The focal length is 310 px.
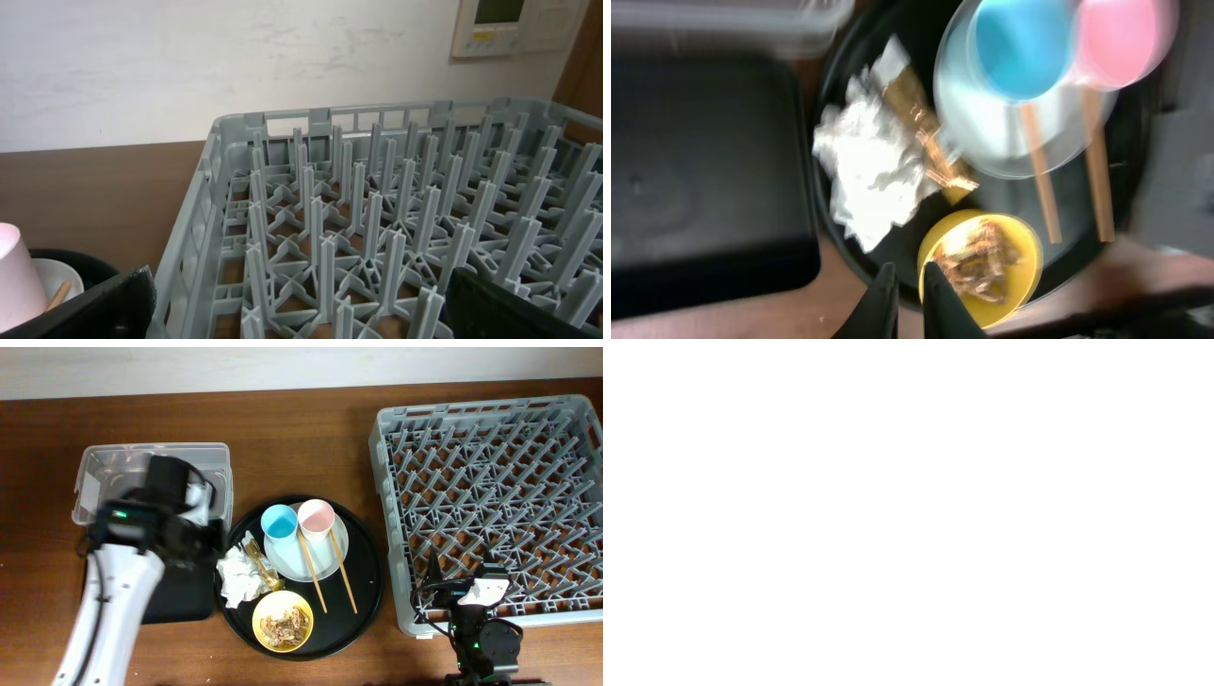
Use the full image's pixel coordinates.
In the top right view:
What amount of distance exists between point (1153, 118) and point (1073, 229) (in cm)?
15.2

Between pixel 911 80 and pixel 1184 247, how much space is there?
1.161 feet

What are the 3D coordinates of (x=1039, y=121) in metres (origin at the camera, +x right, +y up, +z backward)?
(0.128, 0.050, -0.310)

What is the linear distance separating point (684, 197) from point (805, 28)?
0.168m

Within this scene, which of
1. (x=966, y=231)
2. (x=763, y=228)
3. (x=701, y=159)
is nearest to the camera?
(x=701, y=159)

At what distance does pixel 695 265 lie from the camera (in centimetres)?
26.3

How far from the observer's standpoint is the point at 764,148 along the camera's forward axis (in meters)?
0.254

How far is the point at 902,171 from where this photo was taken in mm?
265

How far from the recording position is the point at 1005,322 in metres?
0.367

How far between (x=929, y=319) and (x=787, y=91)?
0.228 meters

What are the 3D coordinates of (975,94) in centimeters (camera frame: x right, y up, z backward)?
(5.8, 7.0, -28.5)

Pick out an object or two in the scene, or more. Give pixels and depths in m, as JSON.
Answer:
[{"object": "white napkin", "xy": [870, 174], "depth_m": 0.253}, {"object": "yellow bowl", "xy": [982, 264], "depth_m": 0.309}, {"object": "wrapper", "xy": [926, 131], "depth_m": 0.249}, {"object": "round black tray", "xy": [1002, 197], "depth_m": 0.325}]

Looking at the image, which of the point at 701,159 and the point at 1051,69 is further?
the point at 701,159

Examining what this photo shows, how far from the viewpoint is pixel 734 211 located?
10.25 inches

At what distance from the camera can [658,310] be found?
25.3cm

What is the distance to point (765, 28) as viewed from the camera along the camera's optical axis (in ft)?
0.728

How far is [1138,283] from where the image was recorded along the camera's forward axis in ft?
1.361

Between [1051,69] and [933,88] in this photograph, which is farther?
[933,88]
